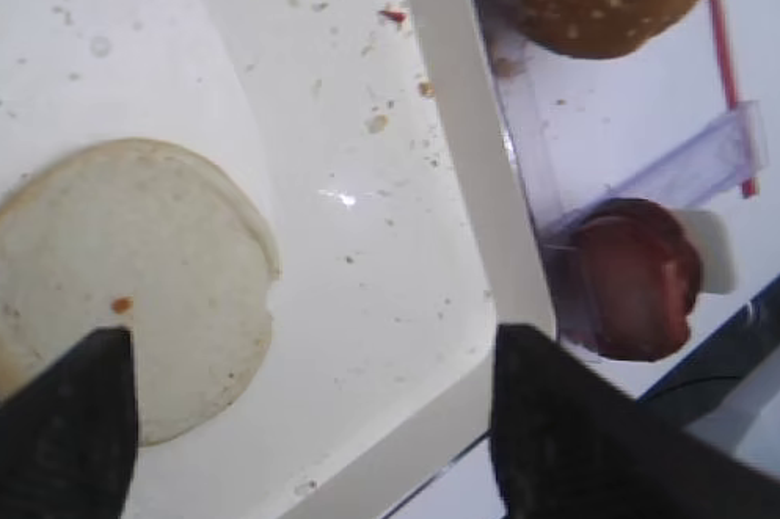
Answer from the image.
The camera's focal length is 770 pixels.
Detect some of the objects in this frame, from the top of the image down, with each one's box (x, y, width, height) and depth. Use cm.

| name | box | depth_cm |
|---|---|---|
| clear plastic piece | [541, 102, 226, 136] | 40.1 |
| dark red round object | [571, 199, 132, 163] | 28.4 |

